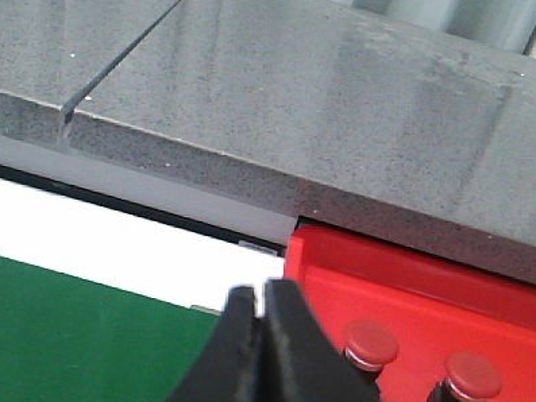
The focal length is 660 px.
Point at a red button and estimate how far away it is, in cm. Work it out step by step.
Position in the image: (371, 343)
Endpoints: (348, 324), (391, 360)
Size in the image = sqrt((391 - 348)^2 + (360 - 324)^2) = 56 px
True size: about 3.5 cm
Distance = focal length * true size / size in the image = 660 * 3.5 / 56 = 41.2 cm
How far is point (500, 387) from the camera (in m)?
0.428
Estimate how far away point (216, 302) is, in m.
0.552
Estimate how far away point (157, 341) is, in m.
0.404
